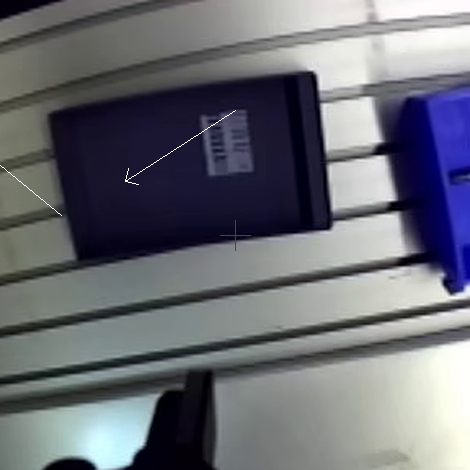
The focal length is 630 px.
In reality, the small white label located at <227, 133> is 36 mm wide.
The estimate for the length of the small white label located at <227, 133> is 51 mm.
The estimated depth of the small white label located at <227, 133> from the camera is 482 mm.
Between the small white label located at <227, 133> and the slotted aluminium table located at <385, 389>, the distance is 271 mm.
